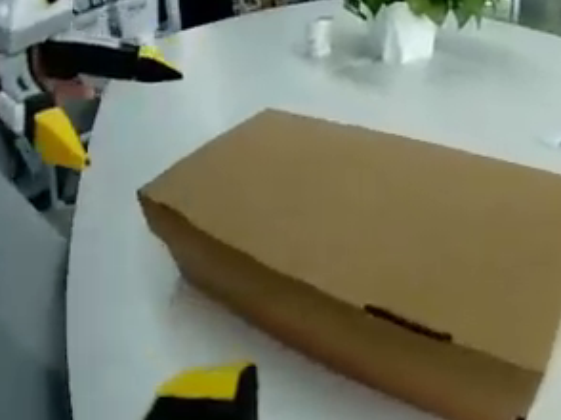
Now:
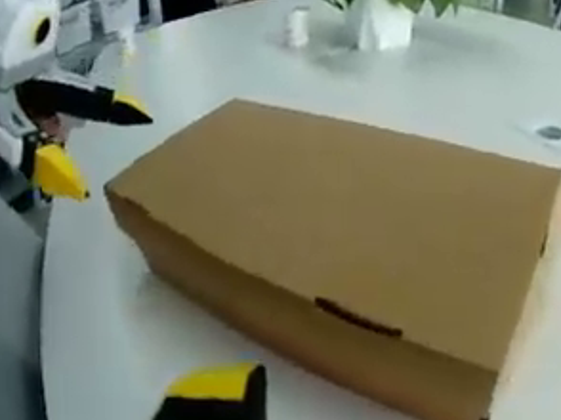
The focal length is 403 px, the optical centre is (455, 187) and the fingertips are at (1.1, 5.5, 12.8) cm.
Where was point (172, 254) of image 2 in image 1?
[205, 259]
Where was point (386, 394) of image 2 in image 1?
[421, 396]
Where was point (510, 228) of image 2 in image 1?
[543, 238]
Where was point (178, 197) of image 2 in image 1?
[213, 203]
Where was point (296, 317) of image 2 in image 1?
[331, 321]
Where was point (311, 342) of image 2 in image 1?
[347, 346]
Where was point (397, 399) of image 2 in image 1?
[432, 402]
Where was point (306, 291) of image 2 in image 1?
[351, 297]
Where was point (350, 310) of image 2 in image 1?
[402, 316]
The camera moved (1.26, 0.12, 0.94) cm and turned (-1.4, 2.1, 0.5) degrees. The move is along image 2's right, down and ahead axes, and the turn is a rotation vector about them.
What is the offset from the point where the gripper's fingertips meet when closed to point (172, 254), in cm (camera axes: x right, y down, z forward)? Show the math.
Match in image 1: (205, 259)
Lens distortion: too large to triangulate
Estimated depth ≈ 21.0 cm
Right of the camera ≈ -18.2 cm
Down from the camera ≈ 4.3 cm
Offset = (right, down, depth) - fingertips = (-18.2, 4.3, 21.0) - (1.1, 5.5, 12.8) = (-19.3, -1.2, 8.2) cm
Is that point where the fingertips would close? no
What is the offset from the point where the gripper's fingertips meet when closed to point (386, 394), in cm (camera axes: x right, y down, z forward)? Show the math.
Match in image 1: (421, 396)
Lens distortion: too large to triangulate
Estimated depth ≈ 19.1 cm
Right of the camera ≈ -3.6 cm
Down from the camera ≈ 10.9 cm
Offset = (right, down, depth) - fingertips = (-3.6, 10.9, 19.1) - (1.1, 5.5, 12.8) = (-4.7, 5.4, 6.3) cm
Is that point where the fingertips would close? no
